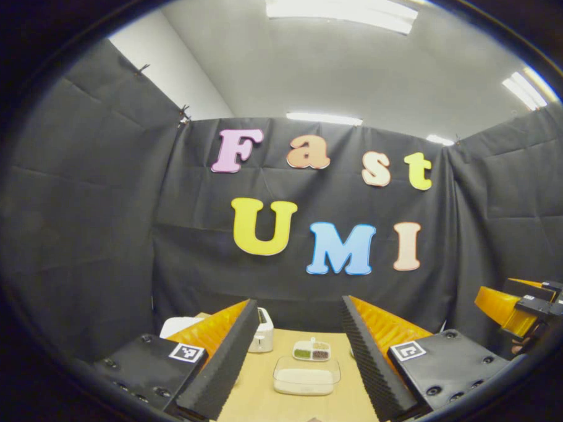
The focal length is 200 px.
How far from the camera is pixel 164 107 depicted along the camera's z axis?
1.077m

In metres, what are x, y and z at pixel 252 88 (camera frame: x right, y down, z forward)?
(-0.521, -2.260, 2.600)

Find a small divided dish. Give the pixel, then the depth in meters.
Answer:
[311,350], 0.692 meters

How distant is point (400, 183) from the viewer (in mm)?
1045

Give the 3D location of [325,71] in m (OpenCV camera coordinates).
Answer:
(0.556, -2.206, 2.042)

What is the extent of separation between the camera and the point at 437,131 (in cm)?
252.6

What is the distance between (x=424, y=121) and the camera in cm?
243.4

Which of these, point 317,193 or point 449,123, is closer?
point 317,193

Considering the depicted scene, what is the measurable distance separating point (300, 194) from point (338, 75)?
2365 millimetres

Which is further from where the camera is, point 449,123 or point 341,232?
point 449,123

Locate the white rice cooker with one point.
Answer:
[174, 325]

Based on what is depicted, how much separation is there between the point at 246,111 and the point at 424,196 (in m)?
3.453

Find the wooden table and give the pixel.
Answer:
(261, 403)

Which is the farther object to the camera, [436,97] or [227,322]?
[436,97]

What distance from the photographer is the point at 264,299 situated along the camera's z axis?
1.029 m

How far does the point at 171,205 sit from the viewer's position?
1167 mm

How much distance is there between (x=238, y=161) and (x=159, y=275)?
3.294 feet

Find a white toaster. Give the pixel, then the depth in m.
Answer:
(262,331), 0.680 m

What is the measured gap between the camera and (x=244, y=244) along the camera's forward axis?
3.538 ft

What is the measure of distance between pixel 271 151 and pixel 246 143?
0.193m

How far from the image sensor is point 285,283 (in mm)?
1037
